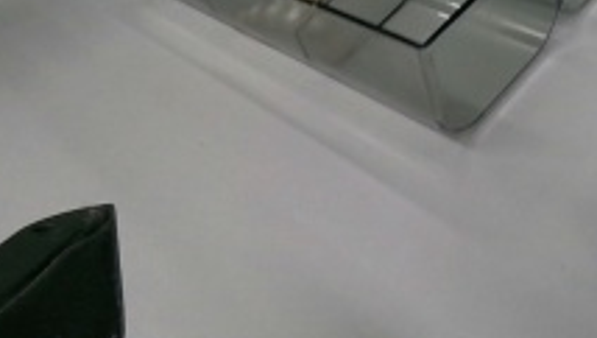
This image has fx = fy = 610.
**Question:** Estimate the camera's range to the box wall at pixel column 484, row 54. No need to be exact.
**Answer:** 17 cm

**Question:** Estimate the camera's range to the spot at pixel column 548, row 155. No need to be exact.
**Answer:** 17 cm

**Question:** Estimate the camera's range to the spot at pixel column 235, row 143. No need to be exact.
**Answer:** 22 cm

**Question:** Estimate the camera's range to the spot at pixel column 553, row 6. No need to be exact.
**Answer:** 19 cm

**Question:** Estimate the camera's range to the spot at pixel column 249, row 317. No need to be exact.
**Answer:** 18 cm

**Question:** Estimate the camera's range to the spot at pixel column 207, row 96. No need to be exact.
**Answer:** 24 cm

